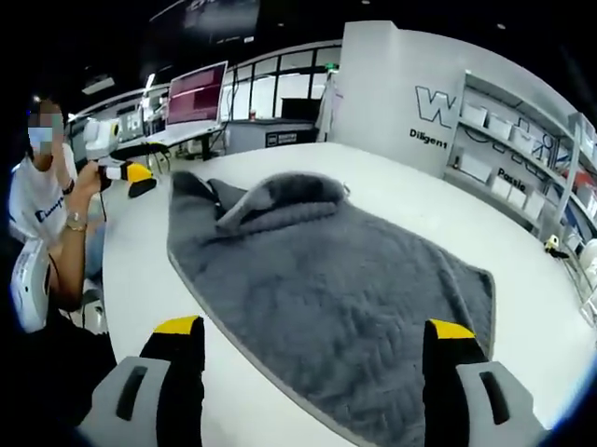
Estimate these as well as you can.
<question>How far is it from the surface at [417, 166] over to the surface at [249, 385]? Round it.</question>
<answer>Straight line: 275 cm.</answer>
<question>Compute the depth of the surface at [241, 70] in camera coordinates. Round it.</question>
<answer>Roughly 396 cm from the viewpoint.</answer>
<question>How far into the scene is the surface at [249, 385], counting from the camera? Round it.</question>
<answer>Maybe 12 cm.</answer>
<question>I'd like to know the distance between the surface at [305, 360] and the surface at [360, 175]. Round it.</question>
<answer>Best guess: 58 cm.</answer>
<question>Judging from the image, how far is the surface at [253, 294] from the surface at [308, 287]? Round it.</question>
<answer>approx 6 cm</answer>
<question>I need to know which of the surface at [417, 166] and the surface at [305, 360] is farther from the camera.</question>
<answer>The surface at [417, 166] lies farther out.</answer>
